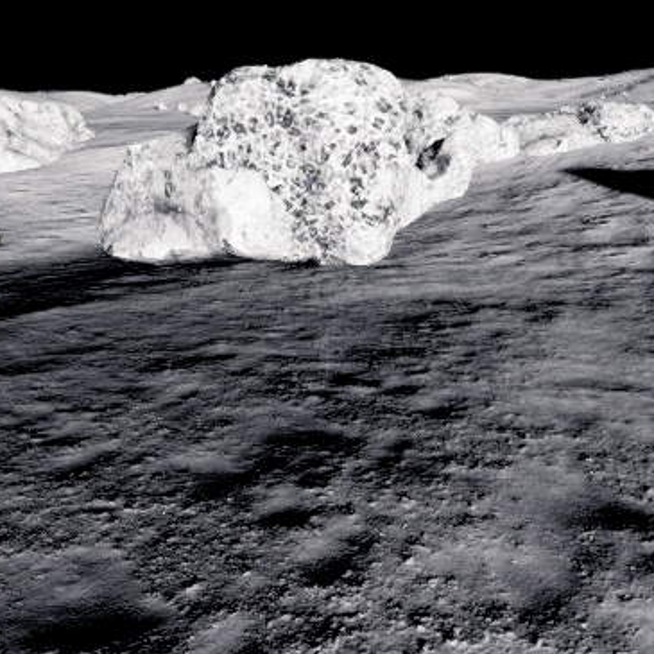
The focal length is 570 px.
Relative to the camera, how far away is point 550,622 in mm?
6026

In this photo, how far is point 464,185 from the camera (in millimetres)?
30559

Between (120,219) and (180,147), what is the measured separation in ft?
14.7

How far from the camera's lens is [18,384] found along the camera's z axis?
37.6 feet

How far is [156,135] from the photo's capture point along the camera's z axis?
65.4 metres

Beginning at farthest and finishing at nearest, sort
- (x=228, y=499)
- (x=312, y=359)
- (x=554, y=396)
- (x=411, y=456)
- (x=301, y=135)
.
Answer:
(x=301, y=135), (x=312, y=359), (x=554, y=396), (x=411, y=456), (x=228, y=499)

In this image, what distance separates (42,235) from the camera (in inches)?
1402

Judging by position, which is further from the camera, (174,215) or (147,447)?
(174,215)

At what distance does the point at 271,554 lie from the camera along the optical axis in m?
6.83

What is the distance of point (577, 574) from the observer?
21.7ft

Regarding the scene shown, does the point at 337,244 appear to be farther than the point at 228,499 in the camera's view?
Yes

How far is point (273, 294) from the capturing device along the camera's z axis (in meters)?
17.8

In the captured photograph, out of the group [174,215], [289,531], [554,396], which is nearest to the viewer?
[289,531]

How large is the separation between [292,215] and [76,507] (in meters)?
13.7

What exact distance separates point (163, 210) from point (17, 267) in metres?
9.89

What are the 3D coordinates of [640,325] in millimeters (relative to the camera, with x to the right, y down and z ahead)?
(7322, -154, 14034)

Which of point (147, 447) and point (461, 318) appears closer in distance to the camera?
point (147, 447)

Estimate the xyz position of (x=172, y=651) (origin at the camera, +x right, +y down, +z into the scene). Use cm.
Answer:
(-141, 287, 561)

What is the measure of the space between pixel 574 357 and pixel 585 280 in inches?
242

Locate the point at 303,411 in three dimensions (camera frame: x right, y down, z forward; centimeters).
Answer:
(-43, 137, 1018)

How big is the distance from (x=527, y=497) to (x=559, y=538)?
0.78m

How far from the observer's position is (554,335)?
1348 centimetres

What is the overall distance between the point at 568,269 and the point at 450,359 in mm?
8408
